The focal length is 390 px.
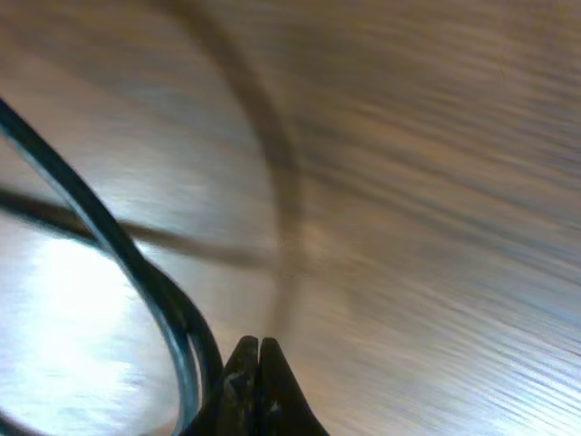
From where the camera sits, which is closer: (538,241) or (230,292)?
(538,241)

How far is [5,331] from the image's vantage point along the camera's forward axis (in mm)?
157

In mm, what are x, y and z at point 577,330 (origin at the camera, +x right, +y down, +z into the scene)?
(71, 28, 101)

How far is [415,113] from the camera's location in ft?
0.32

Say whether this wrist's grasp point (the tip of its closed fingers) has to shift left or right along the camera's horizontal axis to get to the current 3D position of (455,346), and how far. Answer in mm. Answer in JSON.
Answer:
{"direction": "right", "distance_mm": 52}

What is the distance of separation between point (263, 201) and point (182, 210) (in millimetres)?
27

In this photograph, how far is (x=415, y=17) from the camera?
0.09 meters

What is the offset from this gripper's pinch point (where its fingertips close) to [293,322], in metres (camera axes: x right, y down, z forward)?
(0.008, -0.002, 0.026)

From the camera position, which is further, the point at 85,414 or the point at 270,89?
the point at 85,414

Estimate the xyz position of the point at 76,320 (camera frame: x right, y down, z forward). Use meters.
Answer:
(-0.082, 0.039, 0.144)

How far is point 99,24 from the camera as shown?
0.11 m

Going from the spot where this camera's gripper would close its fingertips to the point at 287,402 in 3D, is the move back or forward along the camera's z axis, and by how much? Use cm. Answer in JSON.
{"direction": "back", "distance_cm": 3.1}

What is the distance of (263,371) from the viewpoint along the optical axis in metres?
0.07

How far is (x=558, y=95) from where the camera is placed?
0.293 feet

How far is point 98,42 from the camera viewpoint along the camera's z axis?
113 mm

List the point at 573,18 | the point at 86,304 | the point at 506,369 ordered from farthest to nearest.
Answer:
the point at 86,304, the point at 506,369, the point at 573,18

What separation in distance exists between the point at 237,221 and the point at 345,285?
36 millimetres

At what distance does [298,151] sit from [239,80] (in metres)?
0.03

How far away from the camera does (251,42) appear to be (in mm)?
102

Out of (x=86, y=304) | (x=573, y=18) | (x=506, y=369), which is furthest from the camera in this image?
(x=86, y=304)

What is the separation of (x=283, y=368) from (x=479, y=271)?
0.06m

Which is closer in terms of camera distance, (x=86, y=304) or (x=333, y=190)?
(x=333, y=190)

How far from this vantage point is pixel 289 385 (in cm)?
6.9

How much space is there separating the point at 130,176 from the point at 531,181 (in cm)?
11.1

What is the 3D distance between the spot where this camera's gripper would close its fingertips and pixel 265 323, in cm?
2.8

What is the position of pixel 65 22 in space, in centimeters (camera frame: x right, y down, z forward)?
(-6.8, -5.9, 11.4)

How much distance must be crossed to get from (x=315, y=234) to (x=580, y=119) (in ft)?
0.22
